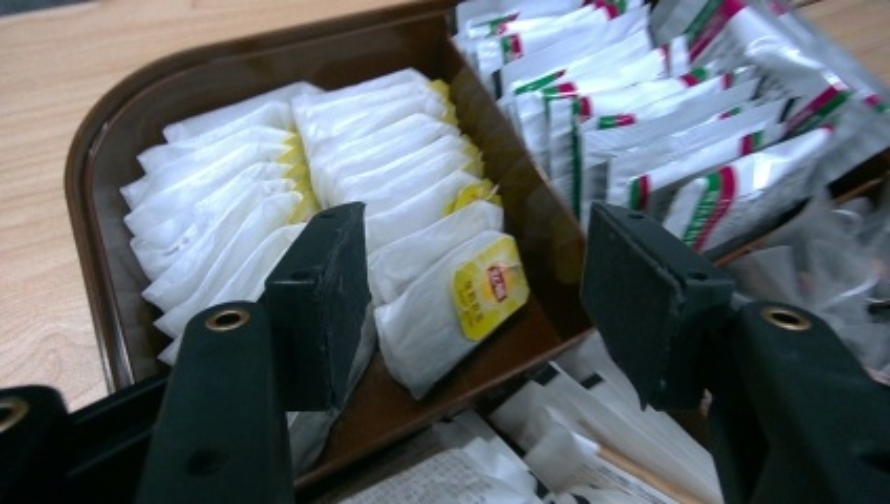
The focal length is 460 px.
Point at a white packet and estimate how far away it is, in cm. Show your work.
Position in the image: (431, 332)
Opposite edges: (387, 364), (515, 246)
Apparent size = sqrt((515 - 387)^2 + (364 - 246)^2) = 174 px
Actual size: about 6.0 cm
Distance = focal length * actual size / apparent size = 460 * 6.0 / 174 = 15.9 cm
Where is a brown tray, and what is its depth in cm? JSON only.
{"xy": [334, 53], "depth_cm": 16.2}
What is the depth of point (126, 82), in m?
0.130
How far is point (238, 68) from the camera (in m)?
0.148
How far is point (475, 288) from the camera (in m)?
0.152
